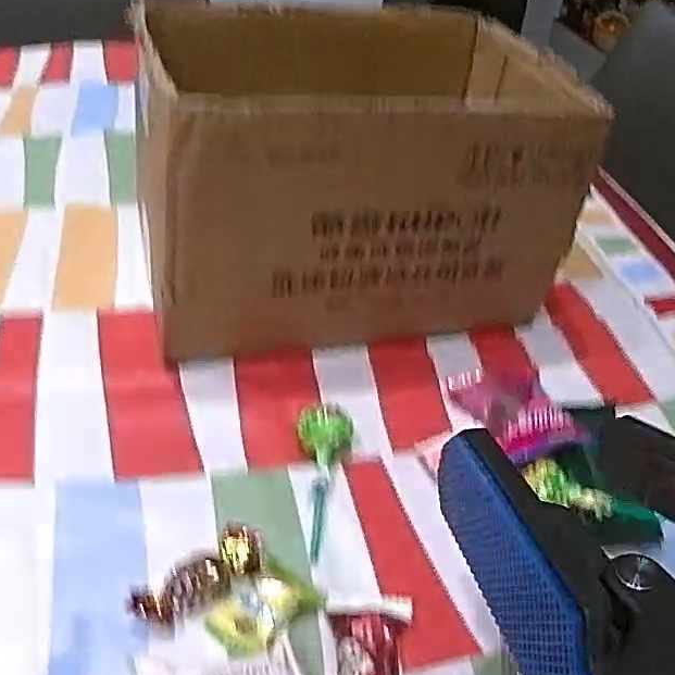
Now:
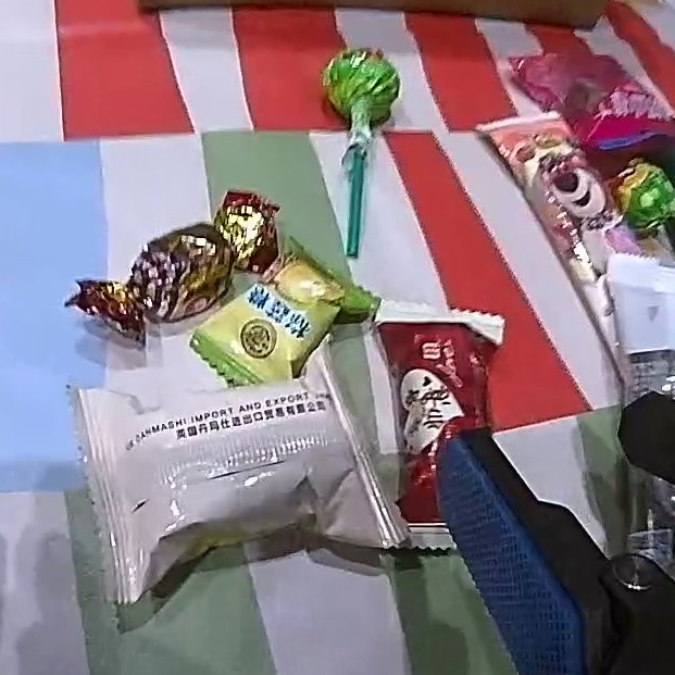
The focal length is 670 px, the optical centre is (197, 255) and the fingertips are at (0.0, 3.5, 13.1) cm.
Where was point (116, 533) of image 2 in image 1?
out of view
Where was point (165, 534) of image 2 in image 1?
out of view
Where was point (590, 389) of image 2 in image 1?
[481, 636]
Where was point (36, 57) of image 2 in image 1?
[89, 406]
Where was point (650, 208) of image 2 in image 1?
[545, 499]
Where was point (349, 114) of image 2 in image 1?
[315, 458]
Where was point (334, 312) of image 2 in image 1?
[295, 606]
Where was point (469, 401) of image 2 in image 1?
[380, 664]
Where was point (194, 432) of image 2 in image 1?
out of view
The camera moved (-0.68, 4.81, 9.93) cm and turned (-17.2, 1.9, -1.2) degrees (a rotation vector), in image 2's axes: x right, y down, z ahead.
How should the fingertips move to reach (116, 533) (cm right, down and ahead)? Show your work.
Same point in image 1: out of view, so can't triangulate
Estimated depth ~ 12.9 cm
Right of the camera ~ -1.7 cm
Down from the camera ~ 5.7 cm
From the fingertips = (right, down, depth) - fingertips = (-1.7, 5.7, 12.9) - (0.0, 3.5, 13.1) = (-1.7, 2.2, -0.2) cm
Between the fingers? no
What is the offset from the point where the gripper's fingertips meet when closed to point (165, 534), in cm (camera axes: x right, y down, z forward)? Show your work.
Same point in image 1: out of view, so can't triangulate
Estimated depth ~ 11.8 cm
Right of the camera ~ -0.6 cm
Down from the camera ~ 5.2 cm
From the fingertips = (right, down, depth) - fingertips = (-0.6, 5.2, 11.8) - (0.0, 3.5, 13.1) = (-0.6, 1.7, -1.3) cm
Between the fingers? maybe
